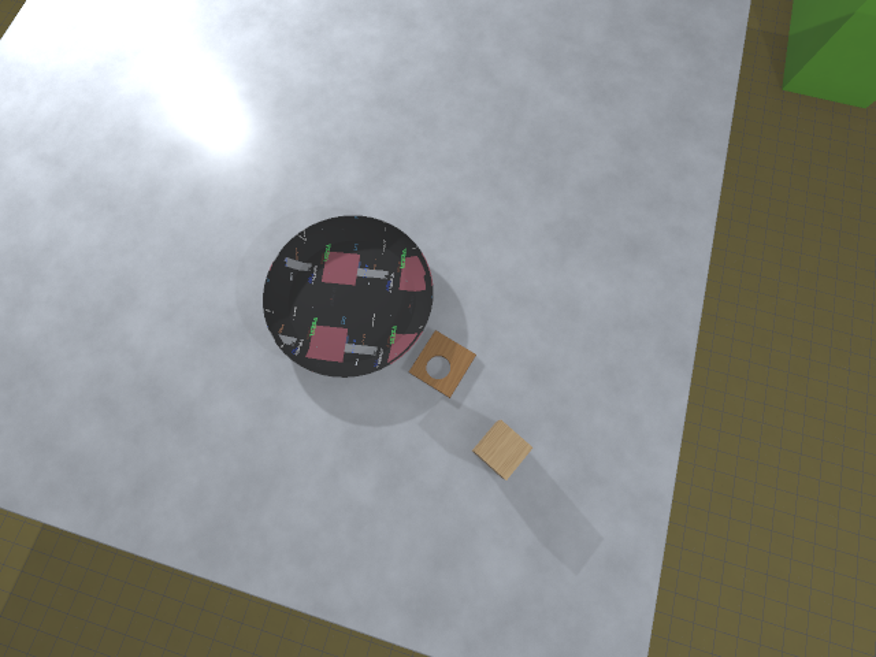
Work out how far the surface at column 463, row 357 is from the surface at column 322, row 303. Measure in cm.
21.0
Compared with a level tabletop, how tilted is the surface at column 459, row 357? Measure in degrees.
0
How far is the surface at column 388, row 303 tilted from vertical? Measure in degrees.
90
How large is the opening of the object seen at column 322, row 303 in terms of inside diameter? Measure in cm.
22.6
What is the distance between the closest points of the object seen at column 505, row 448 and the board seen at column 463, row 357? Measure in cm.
6.5
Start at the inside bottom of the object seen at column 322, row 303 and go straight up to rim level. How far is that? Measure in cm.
2.7
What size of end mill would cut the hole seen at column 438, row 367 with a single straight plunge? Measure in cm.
3.2
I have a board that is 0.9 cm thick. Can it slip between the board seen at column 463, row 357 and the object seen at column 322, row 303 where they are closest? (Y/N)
Y
